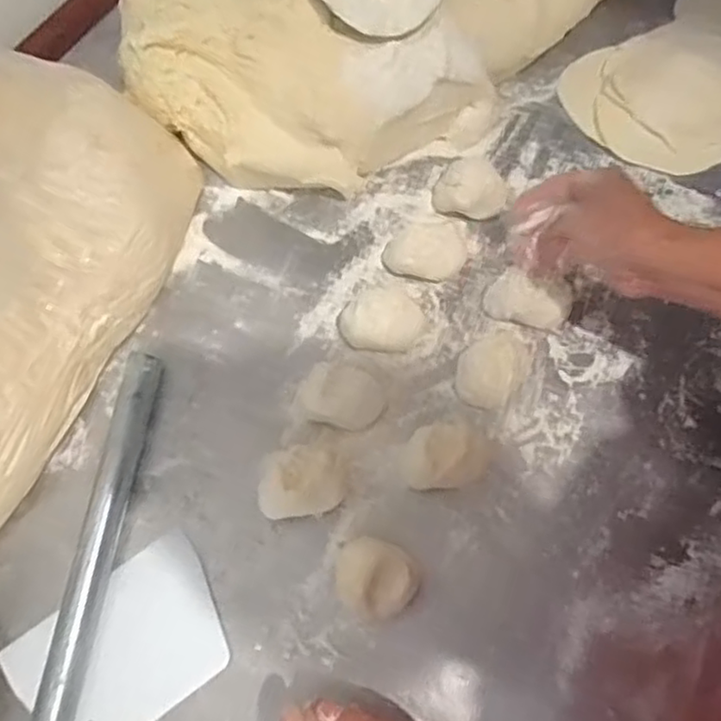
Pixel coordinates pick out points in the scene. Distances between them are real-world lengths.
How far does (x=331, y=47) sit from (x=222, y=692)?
1.606ft

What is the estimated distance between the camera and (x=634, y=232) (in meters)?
0.43

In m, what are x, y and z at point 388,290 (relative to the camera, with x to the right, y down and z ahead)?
(0.022, -0.056, 0.546)

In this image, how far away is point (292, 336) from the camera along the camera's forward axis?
56.7cm

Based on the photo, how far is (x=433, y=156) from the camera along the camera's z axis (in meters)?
0.63

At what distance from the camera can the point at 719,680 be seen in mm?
462

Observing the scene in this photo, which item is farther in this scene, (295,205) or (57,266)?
(295,205)

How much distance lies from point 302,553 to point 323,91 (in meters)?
0.36

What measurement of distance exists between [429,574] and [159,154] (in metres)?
0.41

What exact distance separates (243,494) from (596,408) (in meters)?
0.28

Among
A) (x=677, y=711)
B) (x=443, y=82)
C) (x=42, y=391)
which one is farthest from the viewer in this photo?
(x=443, y=82)

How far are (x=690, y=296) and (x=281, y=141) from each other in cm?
33.4

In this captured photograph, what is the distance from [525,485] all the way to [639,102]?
36.4 cm

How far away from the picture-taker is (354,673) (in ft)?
1.55

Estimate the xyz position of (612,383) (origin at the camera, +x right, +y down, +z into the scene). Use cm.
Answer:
(19.9, 1.8, 54.1)

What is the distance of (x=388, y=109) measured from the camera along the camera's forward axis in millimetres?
562

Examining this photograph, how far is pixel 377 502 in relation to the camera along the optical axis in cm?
50.8

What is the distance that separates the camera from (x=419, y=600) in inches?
19.08

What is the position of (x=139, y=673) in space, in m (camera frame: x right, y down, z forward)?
(-0.155, 0.219, 0.479)

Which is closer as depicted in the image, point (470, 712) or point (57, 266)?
point (470, 712)

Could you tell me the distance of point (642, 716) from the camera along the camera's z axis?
1.500 feet

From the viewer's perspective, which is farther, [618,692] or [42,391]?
[42,391]

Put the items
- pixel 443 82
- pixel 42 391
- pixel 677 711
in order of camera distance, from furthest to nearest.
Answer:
pixel 443 82, pixel 42 391, pixel 677 711
